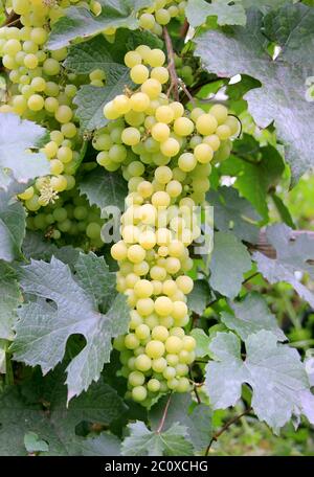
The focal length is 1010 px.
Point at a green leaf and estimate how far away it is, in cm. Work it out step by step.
Pixel: (65, 323)
Edge pixels: (29, 265), (97, 379)
Apparent size = √((97 - 29)² + (379 - 265)²) = 133 px
True size ≈ 11.0 cm
Distance = focal length · true size / apparent size = 1010 · 11.0 / 133 = 83.5 cm
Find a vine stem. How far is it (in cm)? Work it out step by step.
Pixel: (172, 65)
Edge pixels: (164, 26), (177, 100)
Apparent size = √((177 - 164)² + (100 - 26)²) = 75 px
True size ≈ 6.5 cm
Distance = focal length · true size / apparent size = 1010 · 6.5 / 75 = 87.5 cm
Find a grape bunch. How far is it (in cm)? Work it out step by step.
Pixel: (159, 218)
Edge pixels: (147, 403), (162, 51)
Apparent size = √((162 - 147)² + (403 - 51)²) = 352 px
True size ≈ 29.4 cm
Distance = focal length · true size / apparent size = 1010 · 29.4 / 352 = 84.4 cm
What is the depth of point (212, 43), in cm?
85.7
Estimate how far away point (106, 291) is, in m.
0.86
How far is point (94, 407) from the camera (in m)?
0.92
